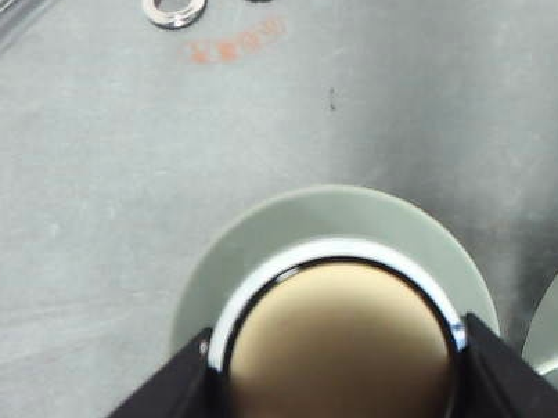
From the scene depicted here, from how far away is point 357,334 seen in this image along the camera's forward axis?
0.108 meters

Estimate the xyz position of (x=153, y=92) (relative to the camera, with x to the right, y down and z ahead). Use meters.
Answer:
(-0.082, -0.077, 0.423)

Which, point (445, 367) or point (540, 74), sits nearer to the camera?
point (445, 367)

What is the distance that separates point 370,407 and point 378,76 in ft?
1.069

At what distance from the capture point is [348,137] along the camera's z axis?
402 millimetres

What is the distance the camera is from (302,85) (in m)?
0.411

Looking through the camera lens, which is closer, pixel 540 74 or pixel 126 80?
pixel 540 74

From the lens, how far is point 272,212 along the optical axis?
0.133 m

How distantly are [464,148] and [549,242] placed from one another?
0.078 meters

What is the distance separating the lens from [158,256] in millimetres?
405

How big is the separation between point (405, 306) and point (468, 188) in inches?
11.70

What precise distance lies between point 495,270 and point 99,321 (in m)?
0.245

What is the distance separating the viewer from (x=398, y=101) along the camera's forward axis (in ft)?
1.316

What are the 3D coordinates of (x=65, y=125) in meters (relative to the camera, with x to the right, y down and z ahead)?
(-0.137, -0.055, 0.426)

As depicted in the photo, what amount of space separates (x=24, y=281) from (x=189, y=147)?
0.130m

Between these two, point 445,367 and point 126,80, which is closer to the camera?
point 445,367

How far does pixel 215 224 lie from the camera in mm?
404

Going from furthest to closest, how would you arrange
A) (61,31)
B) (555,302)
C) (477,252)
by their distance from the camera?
1. (61,31)
2. (477,252)
3. (555,302)

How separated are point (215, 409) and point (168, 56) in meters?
0.348

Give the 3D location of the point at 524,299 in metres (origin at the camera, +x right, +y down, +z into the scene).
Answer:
(0.149, 0.055, 0.371)

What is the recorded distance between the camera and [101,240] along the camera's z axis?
0.411 m

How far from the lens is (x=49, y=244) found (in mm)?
415

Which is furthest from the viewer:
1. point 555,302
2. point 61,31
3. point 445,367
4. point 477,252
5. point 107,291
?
point 61,31
